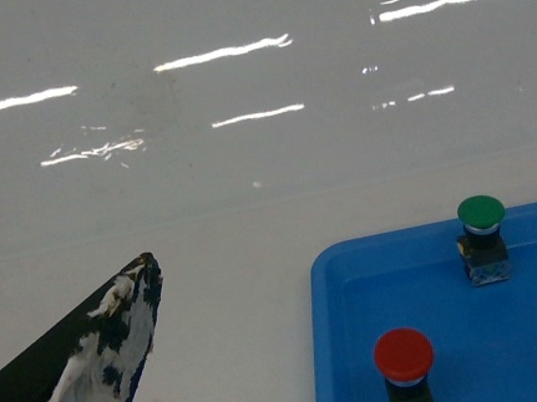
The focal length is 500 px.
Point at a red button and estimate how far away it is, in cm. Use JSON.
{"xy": [403, 373], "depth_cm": 30.6}
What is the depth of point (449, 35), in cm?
61.0
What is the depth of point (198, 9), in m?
0.61
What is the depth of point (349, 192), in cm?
62.0
